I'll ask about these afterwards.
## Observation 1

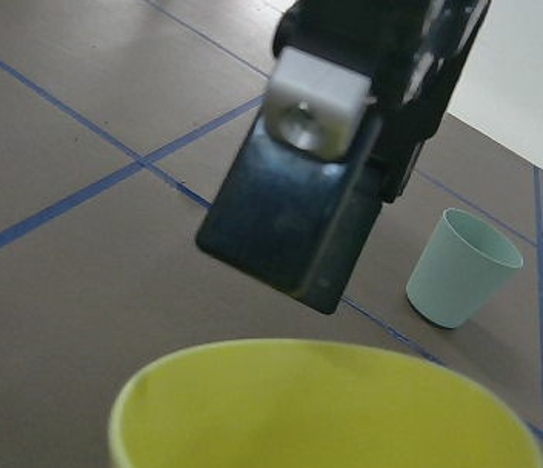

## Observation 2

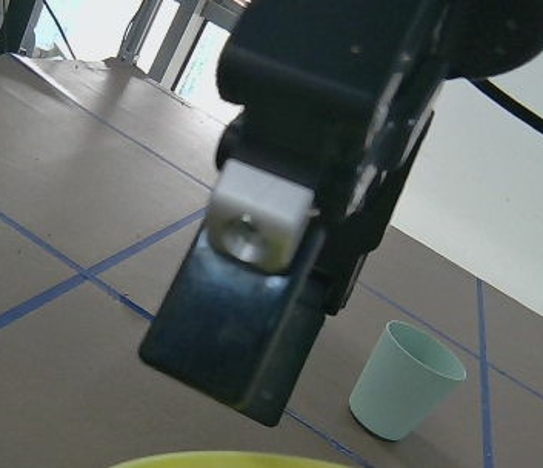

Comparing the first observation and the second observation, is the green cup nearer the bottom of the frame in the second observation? Yes.
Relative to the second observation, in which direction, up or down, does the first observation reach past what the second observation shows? Down.
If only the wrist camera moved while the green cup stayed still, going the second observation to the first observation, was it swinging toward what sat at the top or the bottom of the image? The bottom.
